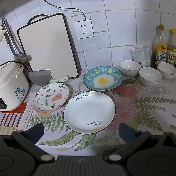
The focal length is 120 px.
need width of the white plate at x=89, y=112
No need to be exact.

21 cm.

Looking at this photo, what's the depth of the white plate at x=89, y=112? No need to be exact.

49 cm.

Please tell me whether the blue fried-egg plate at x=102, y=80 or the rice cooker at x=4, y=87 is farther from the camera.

The blue fried-egg plate.

